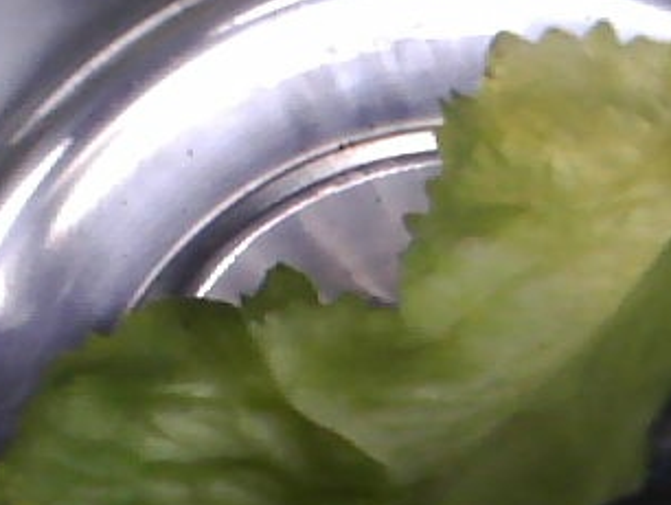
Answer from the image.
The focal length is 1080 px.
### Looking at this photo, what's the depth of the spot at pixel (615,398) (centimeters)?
That's 10.1 cm.

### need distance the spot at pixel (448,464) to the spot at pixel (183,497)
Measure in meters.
~0.031 m

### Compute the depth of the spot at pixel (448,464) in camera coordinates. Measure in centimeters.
I'd say 10.7 cm.

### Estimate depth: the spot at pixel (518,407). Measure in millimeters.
Approximately 104 mm.

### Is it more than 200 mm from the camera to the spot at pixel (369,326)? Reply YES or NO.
NO.

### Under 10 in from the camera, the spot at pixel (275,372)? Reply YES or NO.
YES.

